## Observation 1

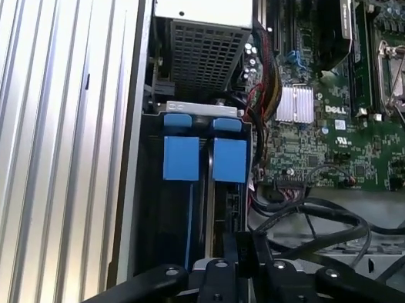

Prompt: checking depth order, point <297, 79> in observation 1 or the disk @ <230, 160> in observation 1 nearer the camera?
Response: the disk @ <230, 160> in observation 1

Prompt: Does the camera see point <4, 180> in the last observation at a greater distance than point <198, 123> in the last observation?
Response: yes

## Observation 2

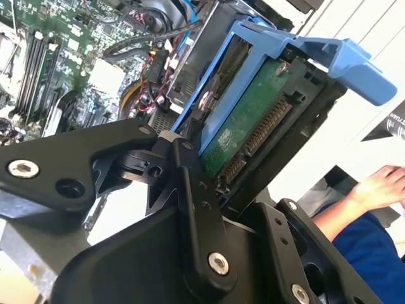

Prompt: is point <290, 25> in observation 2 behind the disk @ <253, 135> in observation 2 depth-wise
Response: yes

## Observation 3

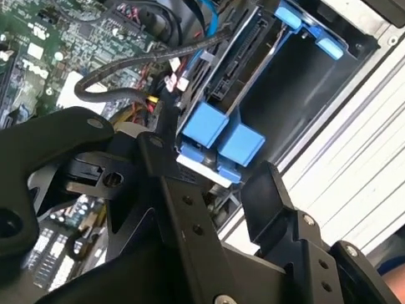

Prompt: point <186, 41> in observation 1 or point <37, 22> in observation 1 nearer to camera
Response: point <186, 41> in observation 1

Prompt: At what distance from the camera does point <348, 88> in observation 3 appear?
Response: roughly 0.191 m

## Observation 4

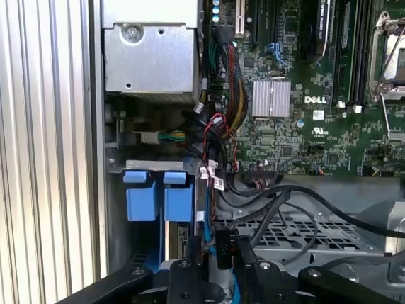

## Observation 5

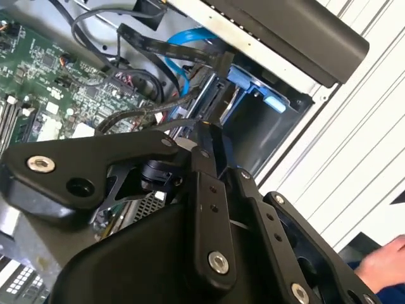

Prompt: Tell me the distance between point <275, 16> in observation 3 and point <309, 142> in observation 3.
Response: roughly 0.080 m

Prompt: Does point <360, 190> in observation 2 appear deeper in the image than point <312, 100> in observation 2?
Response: yes

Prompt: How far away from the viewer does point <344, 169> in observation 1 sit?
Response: roughly 0.339 m

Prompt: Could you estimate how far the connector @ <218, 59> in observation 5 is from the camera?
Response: roughly 0.142 m

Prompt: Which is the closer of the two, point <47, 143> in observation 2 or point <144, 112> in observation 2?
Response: point <47, 143> in observation 2

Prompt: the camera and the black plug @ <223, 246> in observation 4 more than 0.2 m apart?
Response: no

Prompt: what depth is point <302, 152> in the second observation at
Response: roughly 0.473 m

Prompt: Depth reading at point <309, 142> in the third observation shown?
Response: roughly 0.211 m

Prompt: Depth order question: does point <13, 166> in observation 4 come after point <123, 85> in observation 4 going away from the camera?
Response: yes

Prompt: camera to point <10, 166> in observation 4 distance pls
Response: roughly 0.360 m

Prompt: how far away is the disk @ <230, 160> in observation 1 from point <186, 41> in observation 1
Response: roughly 0.090 m

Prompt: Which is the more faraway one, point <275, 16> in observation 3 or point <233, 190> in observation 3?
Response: point <233, 190> in observation 3

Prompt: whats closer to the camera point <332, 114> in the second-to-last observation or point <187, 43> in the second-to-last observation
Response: point <187, 43> in the second-to-last observation

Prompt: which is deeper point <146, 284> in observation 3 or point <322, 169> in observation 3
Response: point <322, 169> in observation 3

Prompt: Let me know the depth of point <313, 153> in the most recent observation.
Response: roughly 0.358 m

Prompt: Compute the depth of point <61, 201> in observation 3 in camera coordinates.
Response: roughly 0.096 m

